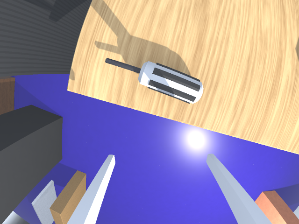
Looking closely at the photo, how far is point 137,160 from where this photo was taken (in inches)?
46.19

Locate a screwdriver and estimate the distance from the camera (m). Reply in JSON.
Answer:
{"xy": [166, 80], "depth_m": 0.109}

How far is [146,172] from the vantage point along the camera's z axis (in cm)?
120.2

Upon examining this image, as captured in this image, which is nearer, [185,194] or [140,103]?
[140,103]

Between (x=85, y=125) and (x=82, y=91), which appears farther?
(x=85, y=125)

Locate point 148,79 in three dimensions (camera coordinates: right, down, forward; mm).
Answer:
(-1, -26, 110)

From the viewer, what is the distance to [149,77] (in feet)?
0.36

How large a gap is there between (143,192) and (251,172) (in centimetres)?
124.2

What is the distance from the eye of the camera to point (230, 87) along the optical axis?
12.9 cm

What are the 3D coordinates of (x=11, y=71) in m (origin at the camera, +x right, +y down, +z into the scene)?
(-0.254, -0.073, 0.160)

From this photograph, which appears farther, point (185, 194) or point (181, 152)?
point (185, 194)

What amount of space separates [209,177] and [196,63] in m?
1.41

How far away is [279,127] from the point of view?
138 mm

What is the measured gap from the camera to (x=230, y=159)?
1152mm

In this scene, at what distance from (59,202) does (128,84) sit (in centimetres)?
121.7

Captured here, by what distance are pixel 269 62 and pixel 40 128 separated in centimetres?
117.2

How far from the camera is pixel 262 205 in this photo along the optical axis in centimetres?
116.0

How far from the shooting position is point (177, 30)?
118 mm
